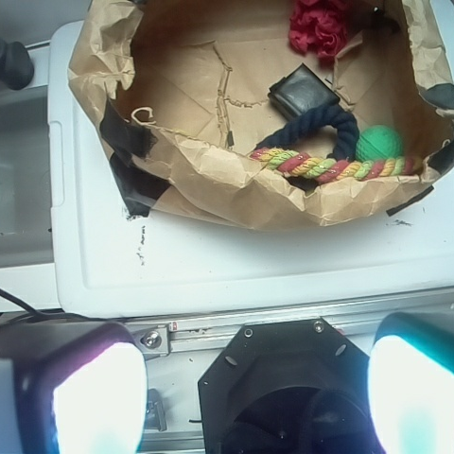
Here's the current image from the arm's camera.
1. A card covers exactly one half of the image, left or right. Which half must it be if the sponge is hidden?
right
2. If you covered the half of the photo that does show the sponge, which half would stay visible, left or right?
left
